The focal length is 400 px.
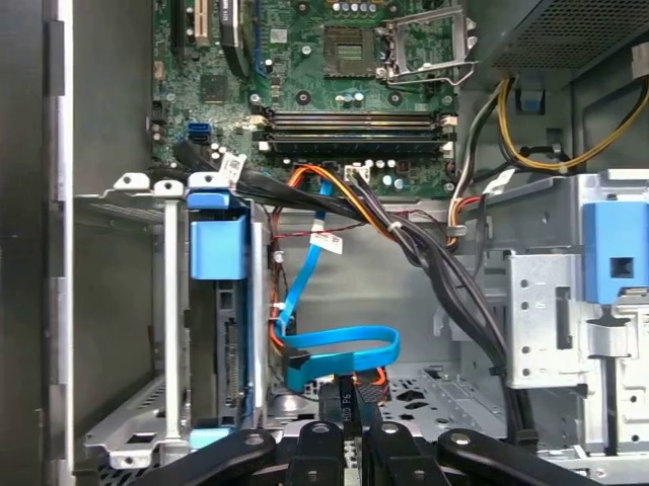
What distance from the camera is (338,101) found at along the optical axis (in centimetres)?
32.5

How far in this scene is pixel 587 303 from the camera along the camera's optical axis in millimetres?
183

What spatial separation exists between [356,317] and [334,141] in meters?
0.146

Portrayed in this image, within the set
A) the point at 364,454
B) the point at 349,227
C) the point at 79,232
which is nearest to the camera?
the point at 364,454

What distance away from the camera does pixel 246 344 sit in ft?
0.626

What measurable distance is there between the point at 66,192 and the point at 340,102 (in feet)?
0.724

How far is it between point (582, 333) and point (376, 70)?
0.244 metres

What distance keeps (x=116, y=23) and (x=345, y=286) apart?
0.244 m

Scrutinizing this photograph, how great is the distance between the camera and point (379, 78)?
326mm

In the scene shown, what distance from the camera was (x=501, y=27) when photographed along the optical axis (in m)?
0.266

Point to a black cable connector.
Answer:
(345, 389)

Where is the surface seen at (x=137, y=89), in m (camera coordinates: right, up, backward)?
(-0.133, 0.115, -0.286)

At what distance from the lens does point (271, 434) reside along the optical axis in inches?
4.21

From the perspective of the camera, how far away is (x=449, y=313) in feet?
0.735

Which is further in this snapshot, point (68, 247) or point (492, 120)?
point (492, 120)

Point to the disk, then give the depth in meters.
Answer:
[218, 305], 0.183 meters

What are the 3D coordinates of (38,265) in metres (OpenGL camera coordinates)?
(-0.114, -0.007, -0.159)

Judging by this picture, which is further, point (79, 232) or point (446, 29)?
point (446, 29)

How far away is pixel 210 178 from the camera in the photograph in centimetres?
18.2
